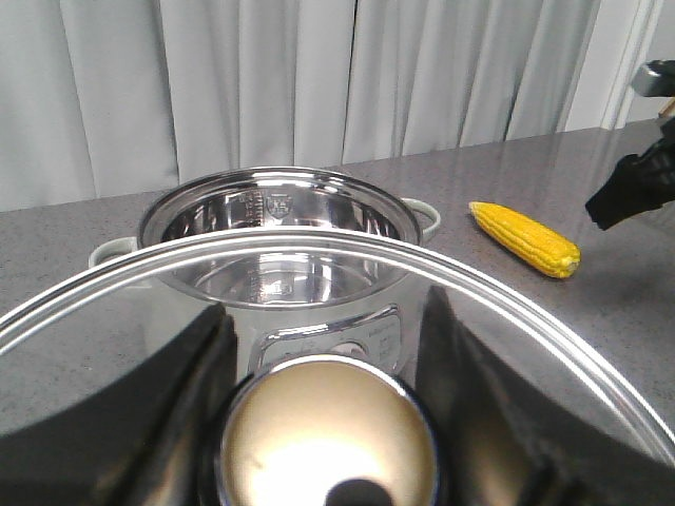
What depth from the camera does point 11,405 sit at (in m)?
0.424

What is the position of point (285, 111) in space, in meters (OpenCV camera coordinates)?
(-0.085, -0.190, 0.831)

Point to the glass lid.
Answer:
[507, 305]

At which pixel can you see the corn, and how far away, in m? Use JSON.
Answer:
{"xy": [524, 239], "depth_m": 0.643}

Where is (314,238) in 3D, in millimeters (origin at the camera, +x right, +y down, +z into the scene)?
(-9, 3, 190)

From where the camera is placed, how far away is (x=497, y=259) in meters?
0.664

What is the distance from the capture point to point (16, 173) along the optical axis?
0.687 m

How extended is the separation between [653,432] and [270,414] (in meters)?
0.108

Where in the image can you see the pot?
(285, 283)

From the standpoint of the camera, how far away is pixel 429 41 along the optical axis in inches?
34.39

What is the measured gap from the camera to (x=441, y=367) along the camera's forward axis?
110 millimetres

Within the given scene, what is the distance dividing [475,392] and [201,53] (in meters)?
0.706

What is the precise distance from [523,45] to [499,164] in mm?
237

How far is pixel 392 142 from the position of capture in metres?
0.956

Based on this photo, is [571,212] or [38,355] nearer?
[38,355]

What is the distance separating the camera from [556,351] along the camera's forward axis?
0.160m

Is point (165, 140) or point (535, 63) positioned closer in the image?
point (165, 140)

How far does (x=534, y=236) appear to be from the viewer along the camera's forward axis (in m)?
0.638

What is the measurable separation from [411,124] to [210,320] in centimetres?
88.2
